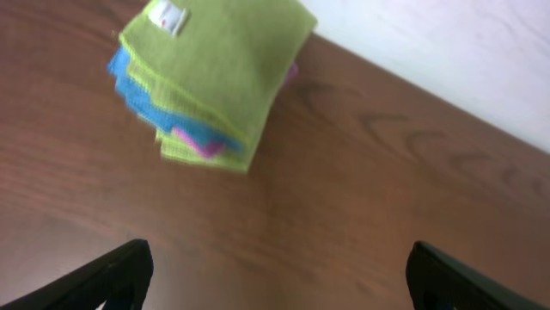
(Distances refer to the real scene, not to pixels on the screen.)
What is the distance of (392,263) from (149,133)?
0.38m

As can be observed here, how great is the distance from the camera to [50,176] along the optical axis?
11.24 inches

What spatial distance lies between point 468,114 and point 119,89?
58.4cm

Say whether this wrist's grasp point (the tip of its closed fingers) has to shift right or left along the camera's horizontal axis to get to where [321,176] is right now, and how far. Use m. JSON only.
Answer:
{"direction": "right", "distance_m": 0.064}

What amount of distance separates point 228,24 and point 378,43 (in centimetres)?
30.7

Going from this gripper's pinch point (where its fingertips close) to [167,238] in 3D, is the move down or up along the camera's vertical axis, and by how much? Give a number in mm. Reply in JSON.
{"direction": "down", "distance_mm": 59}

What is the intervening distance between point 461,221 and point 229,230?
15.84 inches

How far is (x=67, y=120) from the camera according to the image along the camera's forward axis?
299 mm

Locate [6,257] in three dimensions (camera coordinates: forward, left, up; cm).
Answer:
(26.3, 25.8, -9.6)

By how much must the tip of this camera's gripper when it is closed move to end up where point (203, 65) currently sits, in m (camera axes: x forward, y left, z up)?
(0.137, 0.061, 0.109)

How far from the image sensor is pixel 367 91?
45.4 cm

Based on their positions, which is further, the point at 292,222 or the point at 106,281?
the point at 292,222

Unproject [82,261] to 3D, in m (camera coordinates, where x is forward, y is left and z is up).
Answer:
(0.283, 0.200, -0.108)

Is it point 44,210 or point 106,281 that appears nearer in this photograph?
point 106,281

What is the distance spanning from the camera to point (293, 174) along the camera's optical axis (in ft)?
1.25

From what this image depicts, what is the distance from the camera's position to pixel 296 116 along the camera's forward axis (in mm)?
399

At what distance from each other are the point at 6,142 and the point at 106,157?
8.9cm

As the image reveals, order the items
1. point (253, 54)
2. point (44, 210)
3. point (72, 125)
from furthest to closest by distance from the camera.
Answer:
1. point (72, 125)
2. point (44, 210)
3. point (253, 54)

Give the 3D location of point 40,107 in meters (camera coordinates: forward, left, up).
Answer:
(0.293, 0.251, 0.051)

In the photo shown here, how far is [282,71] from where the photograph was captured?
0.25 meters

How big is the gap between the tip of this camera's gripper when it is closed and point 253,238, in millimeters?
265

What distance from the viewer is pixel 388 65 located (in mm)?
491

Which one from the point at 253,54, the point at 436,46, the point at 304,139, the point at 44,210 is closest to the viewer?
the point at 253,54

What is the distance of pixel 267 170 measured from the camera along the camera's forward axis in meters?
0.37

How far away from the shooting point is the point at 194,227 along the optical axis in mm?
327

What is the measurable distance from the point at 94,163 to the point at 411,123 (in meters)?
0.47

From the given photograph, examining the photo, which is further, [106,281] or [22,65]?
[22,65]
